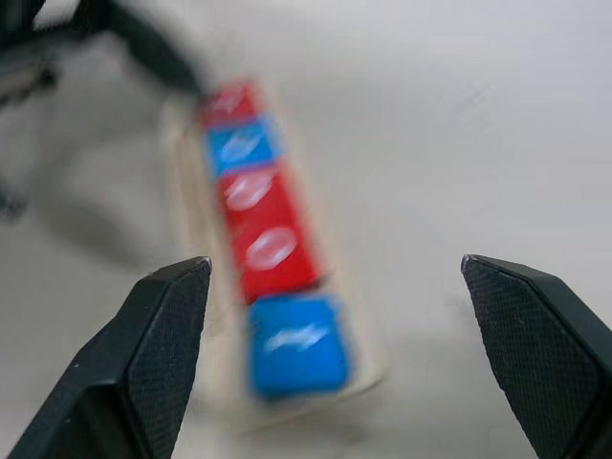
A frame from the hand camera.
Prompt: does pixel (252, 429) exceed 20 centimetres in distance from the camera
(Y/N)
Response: N

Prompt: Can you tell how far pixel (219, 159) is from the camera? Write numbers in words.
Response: seventeen centimetres

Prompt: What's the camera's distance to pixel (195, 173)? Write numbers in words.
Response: eighteen centimetres

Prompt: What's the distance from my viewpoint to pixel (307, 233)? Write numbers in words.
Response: fifteen centimetres

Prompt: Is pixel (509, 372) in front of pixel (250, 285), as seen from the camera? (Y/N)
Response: Y

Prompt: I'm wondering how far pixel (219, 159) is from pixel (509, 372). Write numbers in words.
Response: fourteen centimetres

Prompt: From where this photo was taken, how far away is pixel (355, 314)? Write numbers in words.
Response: fourteen centimetres

